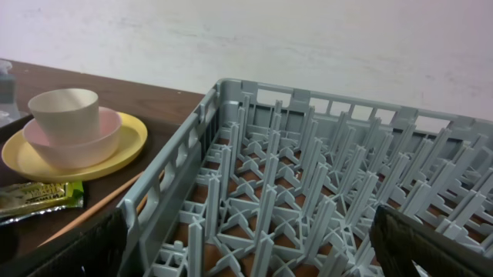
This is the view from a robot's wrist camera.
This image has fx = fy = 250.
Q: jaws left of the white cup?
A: Nope
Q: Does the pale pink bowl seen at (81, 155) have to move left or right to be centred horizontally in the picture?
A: Right
